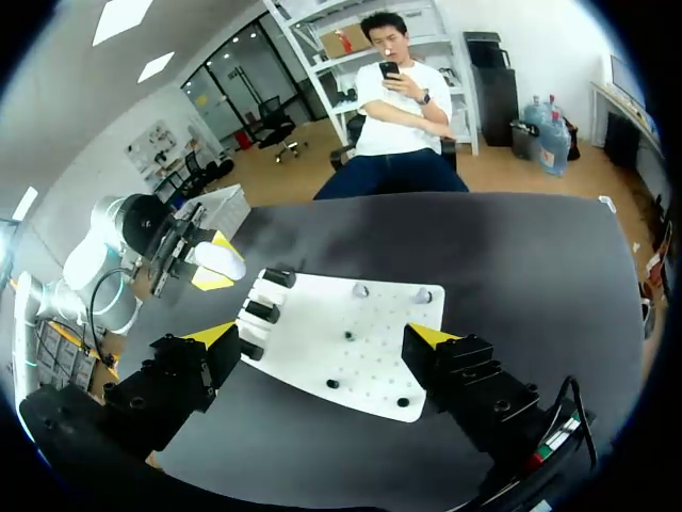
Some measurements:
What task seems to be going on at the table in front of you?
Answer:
Handling parts on a pegboard
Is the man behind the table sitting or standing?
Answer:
He is sitting in a chair.
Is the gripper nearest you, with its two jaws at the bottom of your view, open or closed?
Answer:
Open
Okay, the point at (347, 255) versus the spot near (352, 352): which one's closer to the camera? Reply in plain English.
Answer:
Checking the point at (347, 255) against the spot near (352, 352), the one with less depth is the spot near (352, 352).
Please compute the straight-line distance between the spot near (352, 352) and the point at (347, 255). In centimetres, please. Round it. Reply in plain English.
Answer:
The distance from the spot near (352, 352) to the point at (347, 255) is 15 cm.
